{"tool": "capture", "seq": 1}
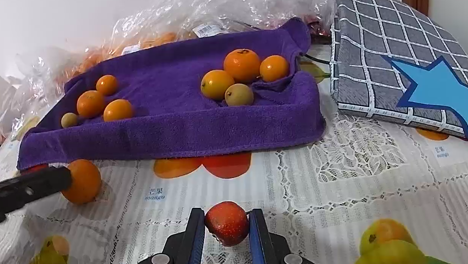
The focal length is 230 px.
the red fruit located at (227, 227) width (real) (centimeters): 2.3
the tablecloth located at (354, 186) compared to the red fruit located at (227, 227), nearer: red fruit
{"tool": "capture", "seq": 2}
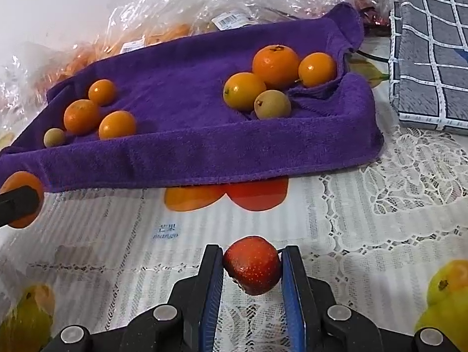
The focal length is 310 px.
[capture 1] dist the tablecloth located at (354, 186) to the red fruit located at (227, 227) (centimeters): 9.6
